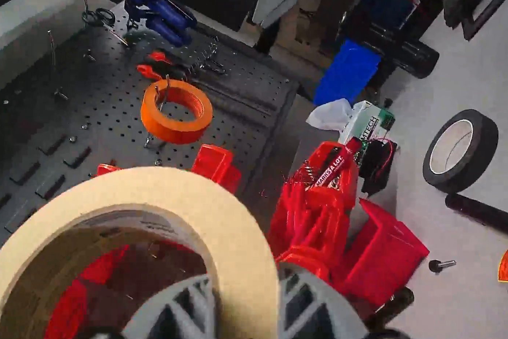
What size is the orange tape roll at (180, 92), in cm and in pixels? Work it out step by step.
True size ≈ 11.6 cm
Edge pixels: (142, 97), (208, 125)
Apparent size = sqrt((208 - 142)^2 + (125 - 97)^2) = 72 px
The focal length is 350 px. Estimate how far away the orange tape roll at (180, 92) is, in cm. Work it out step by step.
Distance = focal length * true size / apparent size = 350 * 11.6 / 72 = 56.4 cm
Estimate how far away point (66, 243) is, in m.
0.138
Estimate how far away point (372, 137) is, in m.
0.746
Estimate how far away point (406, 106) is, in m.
0.721
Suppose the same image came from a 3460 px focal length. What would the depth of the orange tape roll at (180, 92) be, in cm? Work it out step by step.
Distance = focal length * true size / apparent size = 3460 * 11.6 / 72 = 557.4 cm
